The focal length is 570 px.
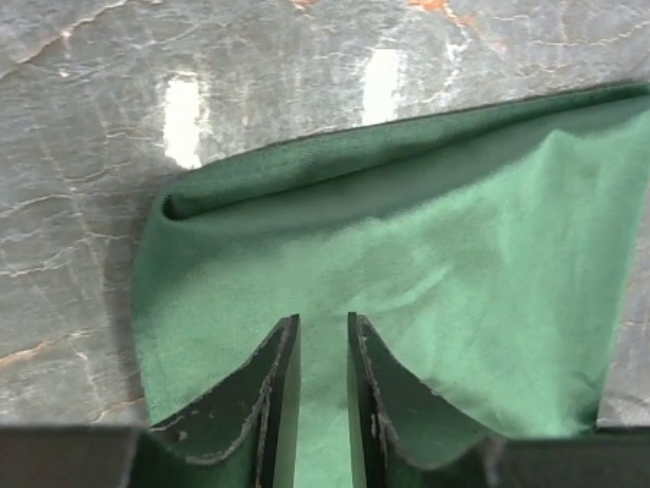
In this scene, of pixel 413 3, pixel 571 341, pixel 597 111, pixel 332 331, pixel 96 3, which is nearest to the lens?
pixel 96 3

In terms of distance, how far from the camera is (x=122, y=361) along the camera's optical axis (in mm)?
184

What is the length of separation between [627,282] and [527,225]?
0.114m

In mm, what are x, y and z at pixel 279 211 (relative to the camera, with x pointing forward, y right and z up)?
(188, -15, 11)

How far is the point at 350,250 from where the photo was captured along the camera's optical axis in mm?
203

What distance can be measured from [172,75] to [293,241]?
0.064 m

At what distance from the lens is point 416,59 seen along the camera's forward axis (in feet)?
0.650

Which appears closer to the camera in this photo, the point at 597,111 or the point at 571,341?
the point at 597,111

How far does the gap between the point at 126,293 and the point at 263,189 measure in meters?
0.055

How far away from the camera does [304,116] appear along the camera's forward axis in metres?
0.185

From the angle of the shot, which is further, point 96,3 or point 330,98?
point 330,98

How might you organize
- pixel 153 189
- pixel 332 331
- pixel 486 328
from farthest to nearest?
pixel 486 328 → pixel 332 331 → pixel 153 189

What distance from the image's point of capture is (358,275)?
0.696 feet

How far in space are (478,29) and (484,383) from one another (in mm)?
171

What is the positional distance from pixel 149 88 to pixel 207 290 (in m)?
0.065

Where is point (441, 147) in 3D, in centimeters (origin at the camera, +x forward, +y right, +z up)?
(21.8, 4.5, 3.7)

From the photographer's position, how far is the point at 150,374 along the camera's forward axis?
0.616ft

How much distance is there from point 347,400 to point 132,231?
0.392 ft

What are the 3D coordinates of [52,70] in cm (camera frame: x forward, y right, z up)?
(14.5, -6.9, 4.4)

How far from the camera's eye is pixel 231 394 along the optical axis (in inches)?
3.65

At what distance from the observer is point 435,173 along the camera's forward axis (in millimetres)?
213

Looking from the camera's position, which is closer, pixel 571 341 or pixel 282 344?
pixel 282 344

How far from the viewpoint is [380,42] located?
189 mm
